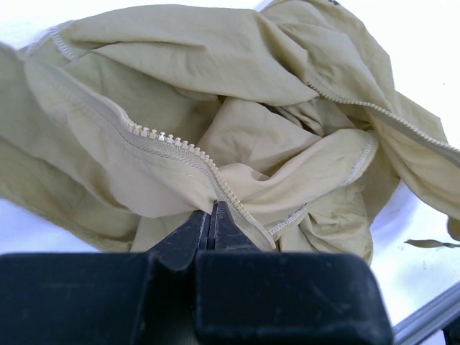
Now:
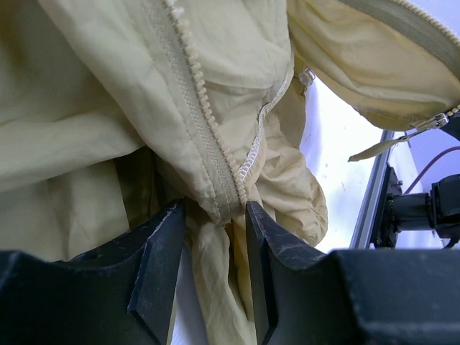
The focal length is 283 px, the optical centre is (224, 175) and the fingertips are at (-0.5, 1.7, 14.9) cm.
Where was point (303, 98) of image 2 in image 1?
[397, 182]
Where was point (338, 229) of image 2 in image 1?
[399, 296]
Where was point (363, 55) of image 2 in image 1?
[433, 174]
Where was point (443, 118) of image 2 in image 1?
out of view
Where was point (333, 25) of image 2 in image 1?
[410, 148]
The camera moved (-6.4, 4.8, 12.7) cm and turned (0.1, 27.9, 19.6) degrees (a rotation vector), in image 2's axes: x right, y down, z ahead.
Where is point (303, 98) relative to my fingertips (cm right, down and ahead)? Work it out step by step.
Same point in image 1: (397, 182)
Lens distortion: small
Corrected for the turn = (397, 182) rotated by (-0.1, -27.9, -19.6) degrees = (238, 153)
Shift in x = 238 - 303 = -65 px
Pixels from centre = 238 - 224 = 14 px
Depth = (focal length · move right - pixels from centre · move ahead) / shift = (283 · (-6.4) - 14 · 12.7) / (-65) = (-1811.2 - 177.8) / (-65) = -1989 / (-65) = 30.6 cm
Right of the camera = (x - centre x) · depth / focal length = (303 - 224) · 30.6 / 283 = 8.5 cm
Down from the camera = (y - centre y) · depth / focal length = (98 - 175) · 30.6 / 283 = -8.3 cm
From the fingertips = (right, down, depth) - fingertips = (8.5, -8.3, 30.6) - (-0.5, 1.7, 14.9) = (9.0, -10.0, 15.7) cm
Between the fingers? no
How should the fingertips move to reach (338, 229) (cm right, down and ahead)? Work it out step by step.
Same point in image 1: (399, 296)
Lens distortion: small
Corrected for the turn = (399, 296) rotated by (-0.1, -27.9, -19.6) degrees = (269, 242)
Shift in x = 269 - 338 = -69 px
Pixels from centre = 269 - 224 = 45 px
Depth = (focal length · move right - pixels from centre · move ahead) / shift = (283 · (-6.4) - 45 · 12.7) / (-69) = (-1811.2 - 571.5) / (-69) = -2382.7 / (-69) = 34.5 cm
Right of the camera = (x - centre x) · depth / focal length = (338 - 224) · 34.5 / 283 = 13.9 cm
Down from the camera = (y - centre y) · depth / focal length = (229 - 175) · 34.5 / 283 = 6.6 cm
From the fingertips = (right, down, depth) - fingertips = (13.9, 6.6, 34.5) - (-0.5, 1.7, 14.9) = (14.4, 4.9, 19.6) cm
Between the fingers? no
